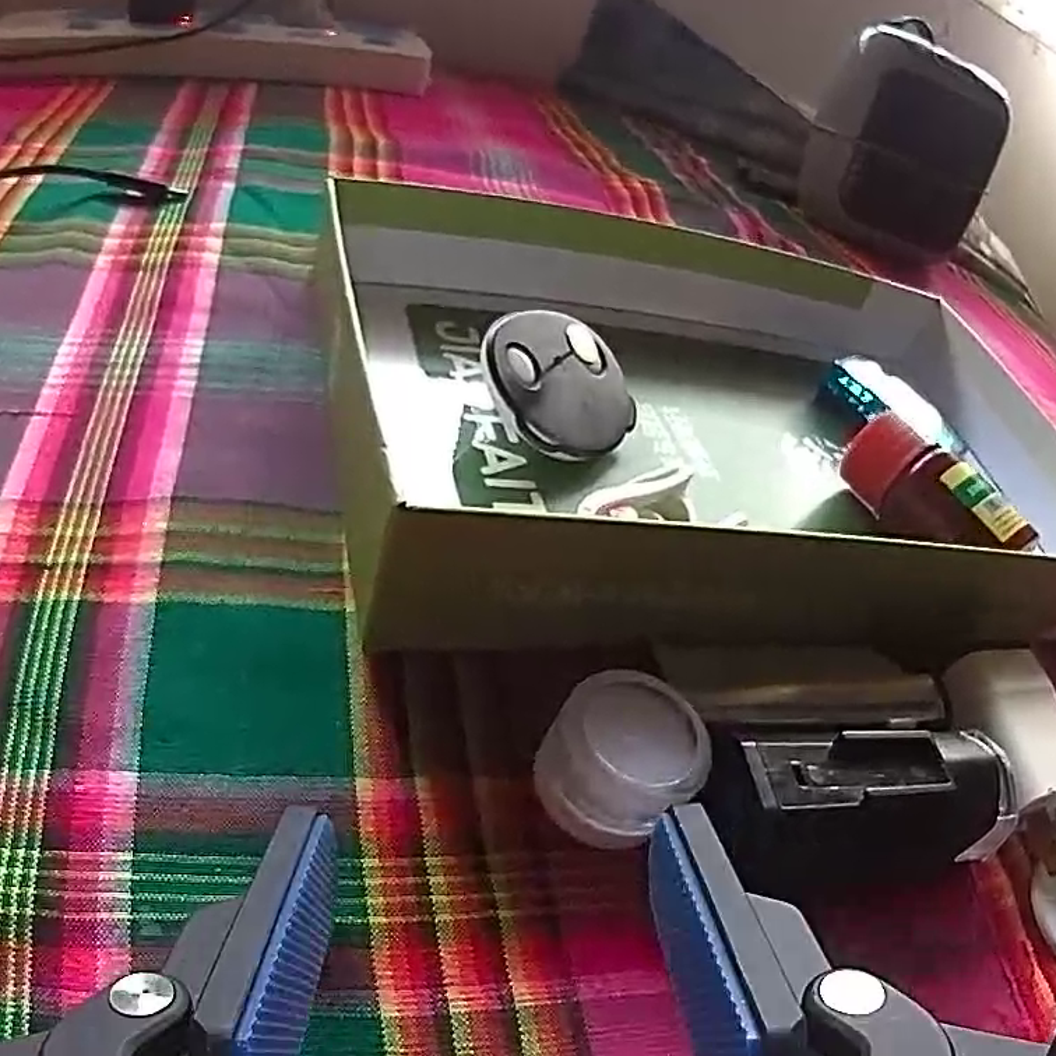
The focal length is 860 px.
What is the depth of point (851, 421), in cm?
26.7
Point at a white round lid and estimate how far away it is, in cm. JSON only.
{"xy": [619, 754], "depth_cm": 13.8}
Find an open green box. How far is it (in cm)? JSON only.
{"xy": [742, 587], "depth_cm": 16.3}
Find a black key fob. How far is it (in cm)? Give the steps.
Pixel: (560, 377)
Edge pixels: (515, 312), (605, 455)
Size in pixels = sqrt((605 - 515)^2 + (455 - 312)^2) = 169 px
Physical size: about 4.2 cm
Depth = focal length * physical size / size in pixels = 860 * 4.2 / 169 = 21.4 cm
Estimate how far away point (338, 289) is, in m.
0.19
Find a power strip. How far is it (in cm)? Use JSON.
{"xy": [211, 49], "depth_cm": 37.2}
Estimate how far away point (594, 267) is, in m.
0.26
